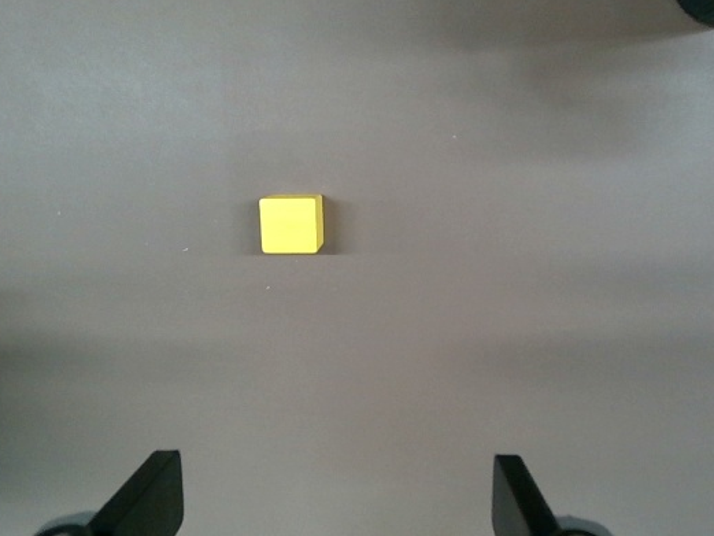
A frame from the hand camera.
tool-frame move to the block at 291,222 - 2.5 in left, 2.7 in up, 12.5 in forward
